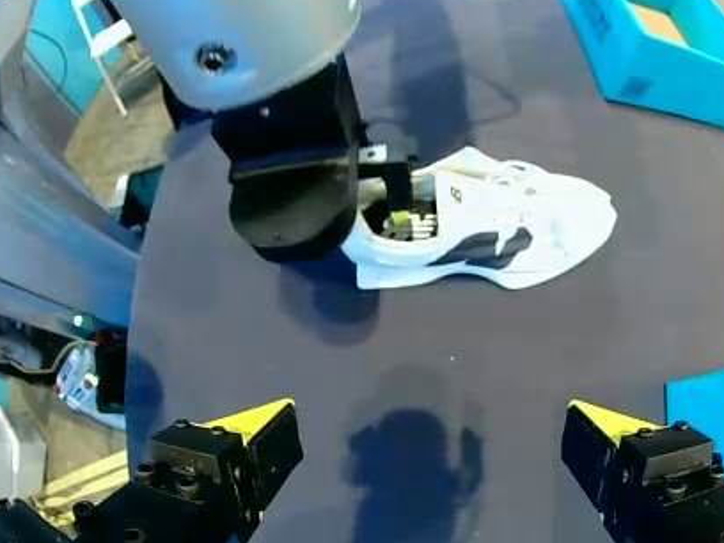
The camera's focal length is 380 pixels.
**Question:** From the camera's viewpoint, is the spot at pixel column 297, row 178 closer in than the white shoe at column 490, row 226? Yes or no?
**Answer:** Yes

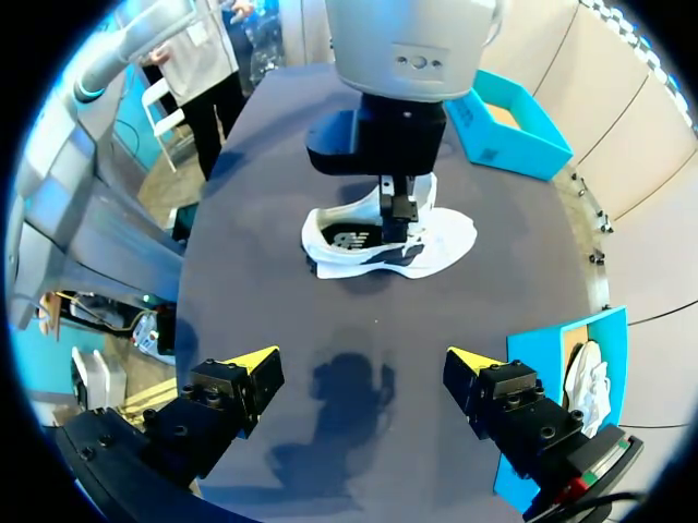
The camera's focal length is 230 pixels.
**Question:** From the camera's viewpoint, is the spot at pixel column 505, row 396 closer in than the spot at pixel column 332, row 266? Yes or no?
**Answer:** Yes

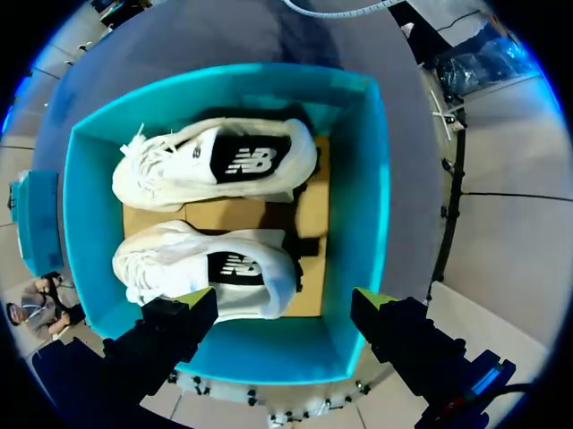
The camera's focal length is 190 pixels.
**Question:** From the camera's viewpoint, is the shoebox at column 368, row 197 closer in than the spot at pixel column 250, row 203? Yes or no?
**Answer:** Yes

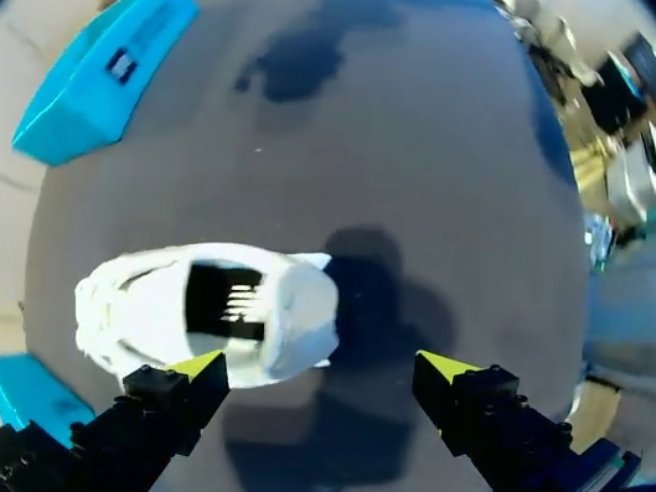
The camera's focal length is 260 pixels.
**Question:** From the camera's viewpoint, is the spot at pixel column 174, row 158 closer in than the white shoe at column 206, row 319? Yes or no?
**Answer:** No

